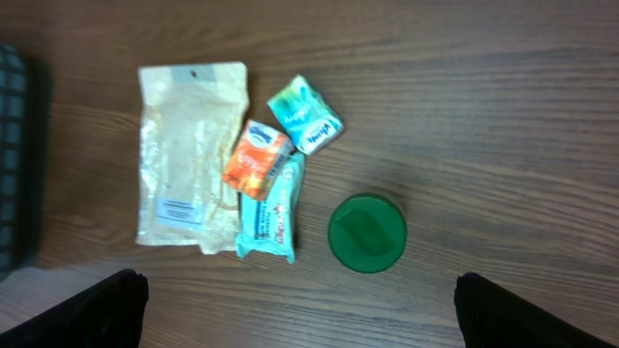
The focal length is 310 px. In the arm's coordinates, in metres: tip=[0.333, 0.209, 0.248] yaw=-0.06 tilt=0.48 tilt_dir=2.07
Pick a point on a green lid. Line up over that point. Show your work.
Green lid: pixel (368, 221)
Going straight down, the gripper lands at: (362, 210)
Offset right in the image ≈ 0.006 m
Offset up in the image ≈ -0.010 m
Image right, in the arm's axes = (cos(yaw), sin(yaw)) = (cos(-0.06), sin(-0.06)) = (0.998, -0.060)
Image up, in the arm's axes = (-sin(yaw), cos(yaw)) = (0.060, 0.998)
Move = offset right · image right + offset up · image up = 0.006 · (0.998, -0.060) + (-0.010) · (0.060, 0.998) = (0.005, -0.010) m
Goal = tip + move = (0.333, 0.209) + (0.005, -0.010) = (0.338, 0.199) m
Distance to move = √(0.005² + (-0.010)²) = 0.011 m
Lined up before the move (within 0.02 m)? 0.011 < 0.02, so yes
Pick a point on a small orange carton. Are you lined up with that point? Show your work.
Small orange carton: pixel (265, 146)
Going straight down, the gripper lands at: (362, 210)
Offset right in the image ≈ -0.105 m
Offset up in the image ≈ 0.056 m
Image right, in the arm's axes = (cos(yaw), sin(yaw)) = (cos(-0.06), sin(-0.06)) = (0.998, -0.060)
Image up, in the arm's axes = (-sin(yaw), cos(yaw)) = (0.060, 0.998)
Move = offset right · image right + offset up · image up = -0.105 · (0.998, -0.060) + 0.056 · (0.060, 0.998) = (-0.101, 0.062) m
Goal = tip + move = (0.333, 0.209) + (-0.101, 0.062) = (0.232, 0.271) m
Distance to move = √((-0.101)² + 0.062²) = 0.119 m
Lined up (within 0.02 m)? 0.119 ≥ 0.02, so no
